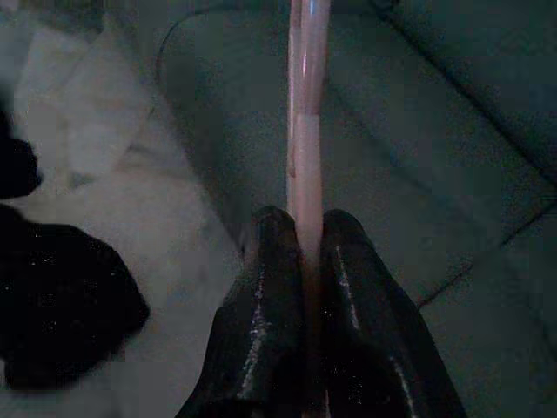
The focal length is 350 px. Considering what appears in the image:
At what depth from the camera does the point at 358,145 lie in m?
0.45

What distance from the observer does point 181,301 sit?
682mm

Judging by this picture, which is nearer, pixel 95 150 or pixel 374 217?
pixel 374 217

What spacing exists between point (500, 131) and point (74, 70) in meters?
1.00

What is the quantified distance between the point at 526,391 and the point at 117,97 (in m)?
0.98

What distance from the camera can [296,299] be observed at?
6.2 centimetres

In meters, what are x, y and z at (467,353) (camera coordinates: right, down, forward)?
(0.179, 0.139, 0.321)

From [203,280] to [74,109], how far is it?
21.40 inches

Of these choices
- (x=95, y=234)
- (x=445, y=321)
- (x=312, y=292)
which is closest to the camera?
(x=312, y=292)

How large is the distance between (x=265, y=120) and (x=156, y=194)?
1.466 feet

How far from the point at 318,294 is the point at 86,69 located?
1.06 metres

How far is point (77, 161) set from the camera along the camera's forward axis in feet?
2.60

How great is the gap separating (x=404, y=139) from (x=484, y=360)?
0.30 meters

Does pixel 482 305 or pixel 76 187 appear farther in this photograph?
pixel 76 187

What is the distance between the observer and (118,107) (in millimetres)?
889

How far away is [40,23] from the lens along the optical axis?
3.159 ft

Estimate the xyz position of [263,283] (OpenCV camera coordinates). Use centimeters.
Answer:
(-0.2, 1.4, 6.2)

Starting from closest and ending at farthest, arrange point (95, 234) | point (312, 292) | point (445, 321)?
point (312, 292), point (445, 321), point (95, 234)

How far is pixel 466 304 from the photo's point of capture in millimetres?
349

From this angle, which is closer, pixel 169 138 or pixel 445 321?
pixel 445 321

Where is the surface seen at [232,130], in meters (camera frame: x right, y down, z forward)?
(-0.059, -0.101, 0.468)

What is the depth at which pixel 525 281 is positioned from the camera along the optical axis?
39.8 cm

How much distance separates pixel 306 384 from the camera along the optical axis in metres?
0.07
